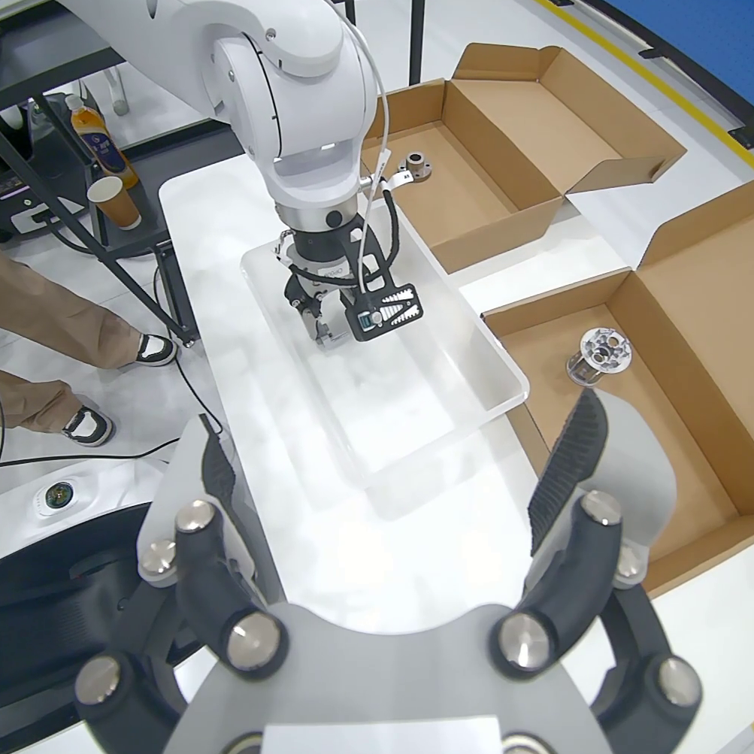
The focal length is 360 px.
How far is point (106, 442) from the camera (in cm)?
101.5
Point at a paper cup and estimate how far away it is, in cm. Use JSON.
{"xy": [107, 192], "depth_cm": 73.9}
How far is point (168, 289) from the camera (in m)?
1.09
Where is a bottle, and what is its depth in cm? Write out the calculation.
Location: (88, 122)
Opposite edges: (67, 95), (134, 185)
Apparent size = √((134 - 67)² + (185 - 95)²) = 112 px
Real size ≈ 22.6 cm
Distance = focal length · real size / apparent size = 360 · 22.6 / 112 = 72.6 cm
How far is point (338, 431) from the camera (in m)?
0.42
